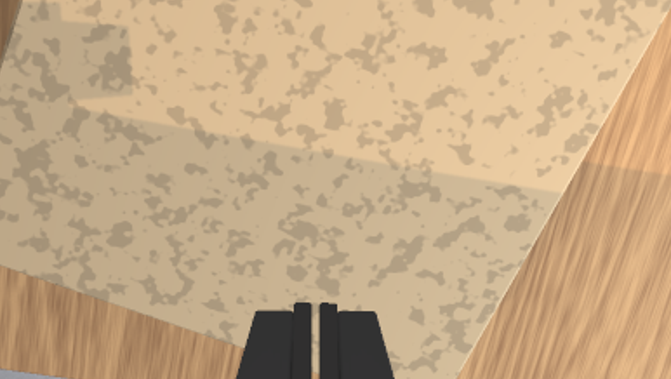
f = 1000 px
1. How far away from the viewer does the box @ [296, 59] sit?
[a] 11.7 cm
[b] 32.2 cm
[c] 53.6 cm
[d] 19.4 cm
[d] 19.4 cm
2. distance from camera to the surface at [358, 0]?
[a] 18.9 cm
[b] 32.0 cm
[a] 18.9 cm
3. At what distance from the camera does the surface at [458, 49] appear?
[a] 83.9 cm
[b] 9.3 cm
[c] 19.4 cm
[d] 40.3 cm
[c] 19.4 cm
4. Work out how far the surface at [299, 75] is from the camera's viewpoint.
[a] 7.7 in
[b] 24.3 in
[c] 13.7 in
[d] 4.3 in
[a] 7.7 in
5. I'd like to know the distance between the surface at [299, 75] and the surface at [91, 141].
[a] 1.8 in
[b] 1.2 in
[a] 1.8 in
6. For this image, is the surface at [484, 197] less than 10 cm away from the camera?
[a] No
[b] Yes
[a] No
